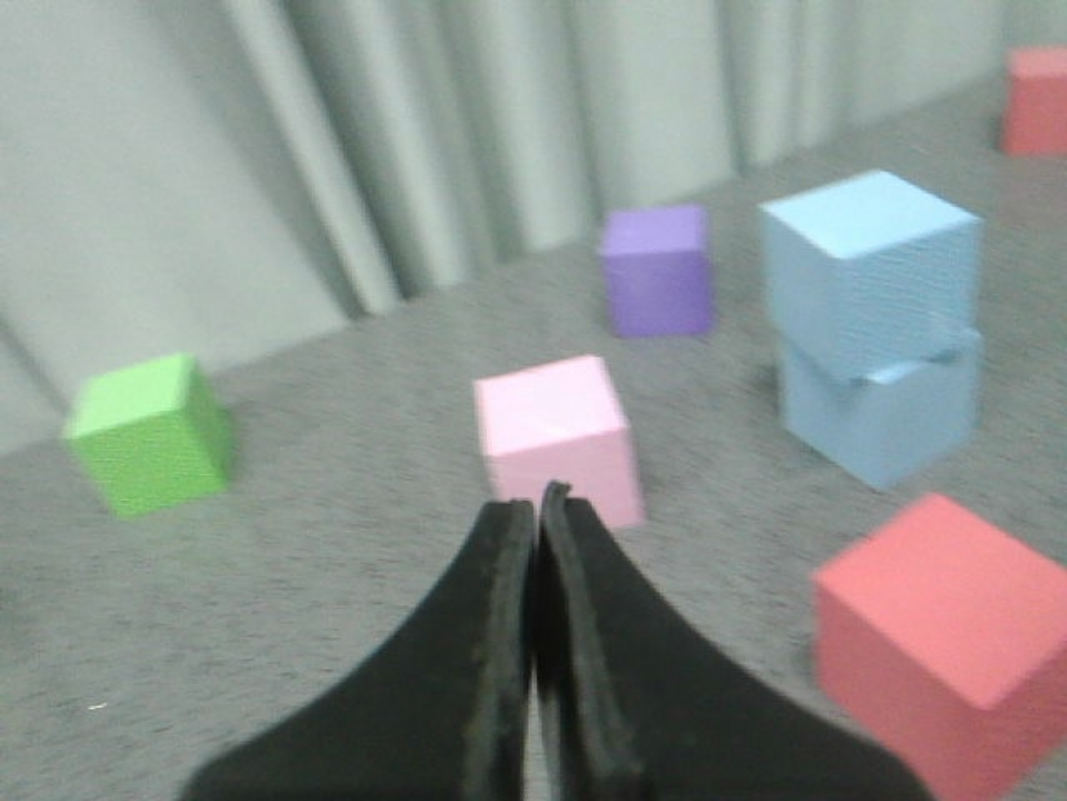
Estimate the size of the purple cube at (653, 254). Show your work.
Actual size: about 8.0 cm
Endpoints: (650, 210), (661, 334)
Size in the image = sqrt((661 - 650)^2 + (334 - 210)^2) = 124 px
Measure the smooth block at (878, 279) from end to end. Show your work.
Actual size: about 8.4 cm
Endpoints: (850, 179), (902, 360)
Size in the image = sqrt((902 - 850)^2 + (360 - 179)^2) = 188 px
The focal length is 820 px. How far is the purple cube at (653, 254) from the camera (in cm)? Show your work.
Distance = focal length * actual size / size in the image = 820 * 8.0 / 124 = 52.9 cm
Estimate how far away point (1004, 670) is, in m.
0.232
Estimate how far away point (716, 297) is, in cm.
53.9
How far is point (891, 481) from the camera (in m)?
0.376
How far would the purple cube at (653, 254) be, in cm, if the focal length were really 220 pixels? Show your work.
Distance = focal length * actual size / size in the image = 220 * 8.0 / 124 = 14.2 cm
